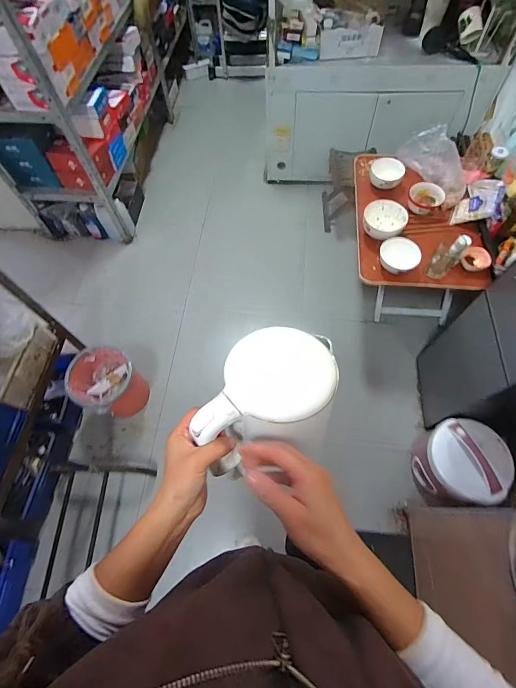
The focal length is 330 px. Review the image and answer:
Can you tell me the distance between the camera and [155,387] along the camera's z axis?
143.9 cm

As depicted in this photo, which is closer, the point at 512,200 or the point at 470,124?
the point at 512,200

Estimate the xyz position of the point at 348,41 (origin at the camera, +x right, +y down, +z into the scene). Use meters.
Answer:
(0.411, -1.366, 1.485)

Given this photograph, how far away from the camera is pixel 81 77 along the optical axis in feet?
4.510

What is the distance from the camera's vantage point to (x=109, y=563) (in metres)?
0.313

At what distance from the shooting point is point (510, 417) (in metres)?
1.207

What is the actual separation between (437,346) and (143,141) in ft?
6.631

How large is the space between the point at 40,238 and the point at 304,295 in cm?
154.4

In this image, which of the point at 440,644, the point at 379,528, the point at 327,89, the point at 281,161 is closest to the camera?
the point at 440,644

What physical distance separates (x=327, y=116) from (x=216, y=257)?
2.994 ft

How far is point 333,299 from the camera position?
1619mm

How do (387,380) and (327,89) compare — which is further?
(327,89)

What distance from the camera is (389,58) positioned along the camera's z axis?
148.9cm

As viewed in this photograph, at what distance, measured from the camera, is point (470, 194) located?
1.241m

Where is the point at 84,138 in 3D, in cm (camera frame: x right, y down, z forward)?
(-76.0, -90.0, 144.1)

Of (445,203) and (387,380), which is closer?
(445,203)

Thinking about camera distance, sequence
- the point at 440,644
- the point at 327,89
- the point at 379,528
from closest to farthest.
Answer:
the point at 440,644 < the point at 379,528 < the point at 327,89

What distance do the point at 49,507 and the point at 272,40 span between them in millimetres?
2148

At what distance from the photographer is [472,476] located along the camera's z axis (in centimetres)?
102.3

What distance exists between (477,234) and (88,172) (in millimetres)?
1610

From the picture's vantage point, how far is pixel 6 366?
3.416 feet

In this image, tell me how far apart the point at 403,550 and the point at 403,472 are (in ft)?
0.870

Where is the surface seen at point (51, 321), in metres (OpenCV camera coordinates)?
(-0.770, -0.084, 1.226)
